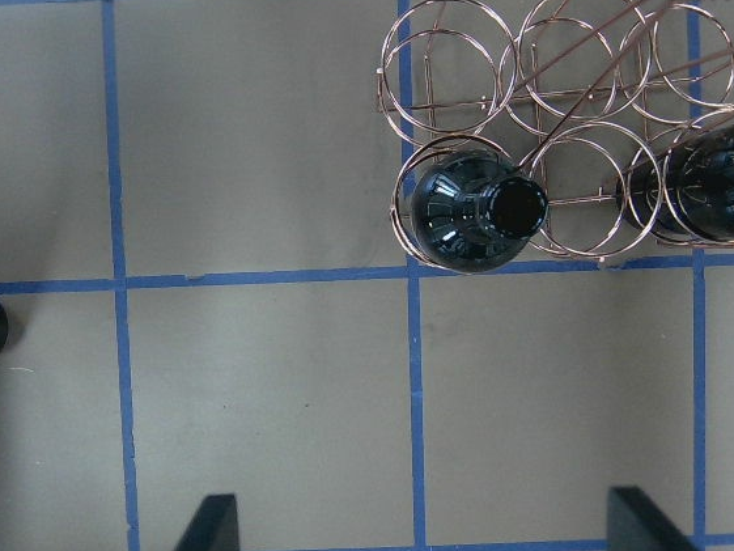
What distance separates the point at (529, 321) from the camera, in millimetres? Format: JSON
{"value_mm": 503}
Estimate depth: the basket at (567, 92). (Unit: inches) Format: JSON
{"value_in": 19.3}
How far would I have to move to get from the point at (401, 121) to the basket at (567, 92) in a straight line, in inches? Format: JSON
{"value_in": 5.4}
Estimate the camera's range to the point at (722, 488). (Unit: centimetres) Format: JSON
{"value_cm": 50.6}
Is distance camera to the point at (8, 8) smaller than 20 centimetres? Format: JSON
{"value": false}
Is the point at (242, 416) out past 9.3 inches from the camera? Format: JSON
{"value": true}
